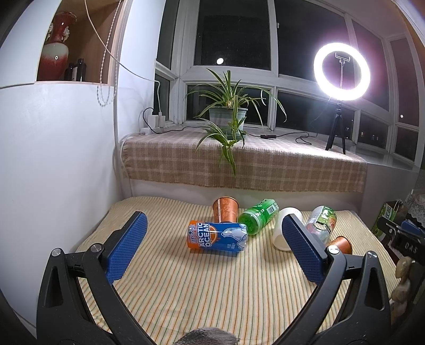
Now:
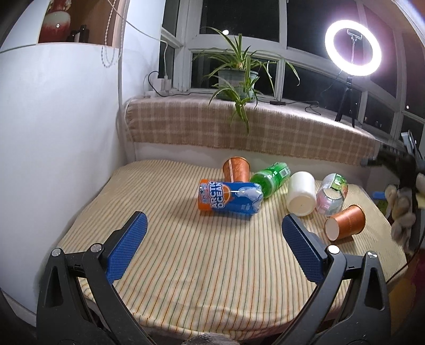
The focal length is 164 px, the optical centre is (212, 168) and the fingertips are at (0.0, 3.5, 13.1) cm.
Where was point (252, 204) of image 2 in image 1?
[237, 244]
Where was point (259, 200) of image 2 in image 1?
[244, 239]
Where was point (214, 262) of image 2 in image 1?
[201, 295]
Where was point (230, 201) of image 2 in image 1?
[217, 240]
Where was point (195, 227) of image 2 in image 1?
[185, 263]
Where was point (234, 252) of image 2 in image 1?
[220, 287]
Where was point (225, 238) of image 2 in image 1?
[212, 274]
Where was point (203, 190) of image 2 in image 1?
[191, 231]
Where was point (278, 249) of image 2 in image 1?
[262, 282]
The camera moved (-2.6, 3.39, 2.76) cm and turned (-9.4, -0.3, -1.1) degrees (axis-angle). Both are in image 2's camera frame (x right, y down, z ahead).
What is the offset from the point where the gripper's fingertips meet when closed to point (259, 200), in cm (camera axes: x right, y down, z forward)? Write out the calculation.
Match in image 1: (244, 239)
Lens distortion: small
Without the rotation = (244, 239) rotated by (9.4, 0.3, 1.1) degrees = (242, 210)
Disparity in x = 242 − 259 = -17 px
Pixels from centre = 242 − 212 = 30 px
Depth = (focal length × move right − pixels from centre × move ahead) / disparity = (164 × (-2.6) − 30 × 2.76) / (-17) = (-426.4 − 82.8) / (-17) = -509.2 / (-17) = 30.0 cm
Right of the camera ≈ 9.0 cm
Down from the camera ≈ 6.1 cm
Offset = (right, down, depth) − fingertips = (9.0, 6.1, 30.0) − (0.0, 3.5, 13.1) = (9.0, 2.6, 16.9) cm
If I closed now, would that point be between the fingertips? no
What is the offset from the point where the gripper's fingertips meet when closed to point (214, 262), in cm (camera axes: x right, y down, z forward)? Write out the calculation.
Match in image 1: (201, 295)
Lens distortion: too large to triangulate
Depth by eye ≈ 23.1 cm
Right of the camera ≈ 0.2 cm
Down from the camera ≈ 15.2 cm
Offset = (right, down, depth) − fingertips = (0.2, 15.2, 23.1) − (0.0, 3.5, 13.1) = (0.2, 11.7, 10.0) cm
If I closed now, would that point be between the fingertips? no
